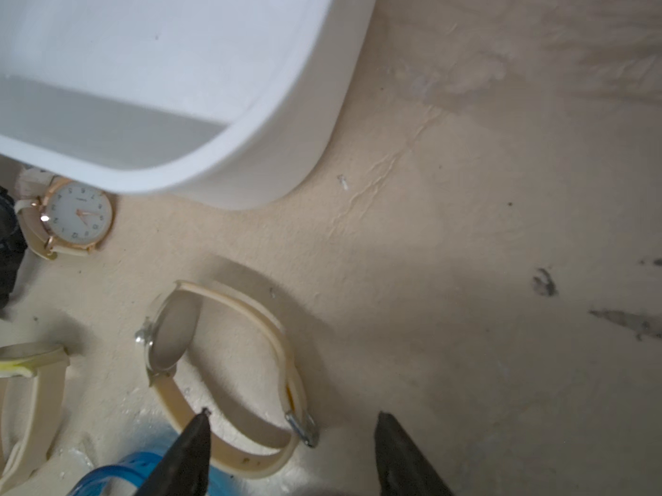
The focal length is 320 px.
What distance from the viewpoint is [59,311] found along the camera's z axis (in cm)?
16.0

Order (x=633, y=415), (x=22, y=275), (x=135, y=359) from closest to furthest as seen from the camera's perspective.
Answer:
(x=633, y=415) → (x=135, y=359) → (x=22, y=275)

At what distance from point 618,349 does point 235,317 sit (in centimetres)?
13.7

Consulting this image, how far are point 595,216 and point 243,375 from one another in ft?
0.47

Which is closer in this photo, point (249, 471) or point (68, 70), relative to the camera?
point (249, 471)

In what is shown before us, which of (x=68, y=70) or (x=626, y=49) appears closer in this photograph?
(x=626, y=49)

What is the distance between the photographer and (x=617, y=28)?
12.8 centimetres

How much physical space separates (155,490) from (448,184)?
12.8 cm

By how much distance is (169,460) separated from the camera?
0.07 metres

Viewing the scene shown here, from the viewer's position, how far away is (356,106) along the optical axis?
14.2 cm

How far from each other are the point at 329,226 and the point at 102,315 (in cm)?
12.7

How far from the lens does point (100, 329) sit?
0.15m

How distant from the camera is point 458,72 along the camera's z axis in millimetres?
136

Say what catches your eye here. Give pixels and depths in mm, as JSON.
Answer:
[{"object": "cream watch", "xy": [229, 368], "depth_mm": 136}]

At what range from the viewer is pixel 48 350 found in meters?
0.14

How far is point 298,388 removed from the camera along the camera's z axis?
12.5 centimetres

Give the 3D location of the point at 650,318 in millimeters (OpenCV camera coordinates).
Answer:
(100, 21, 113)

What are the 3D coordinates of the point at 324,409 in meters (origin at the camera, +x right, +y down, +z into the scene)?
(-0.003, 0.060, 0.126)
